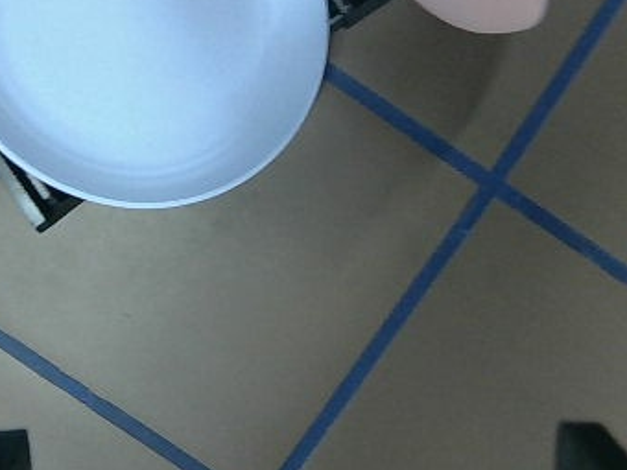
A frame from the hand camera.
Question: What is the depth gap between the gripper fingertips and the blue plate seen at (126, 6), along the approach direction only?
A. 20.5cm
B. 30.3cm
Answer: B.

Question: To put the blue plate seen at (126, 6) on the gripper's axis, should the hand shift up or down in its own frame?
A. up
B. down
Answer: A.

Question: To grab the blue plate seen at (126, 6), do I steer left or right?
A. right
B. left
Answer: B.

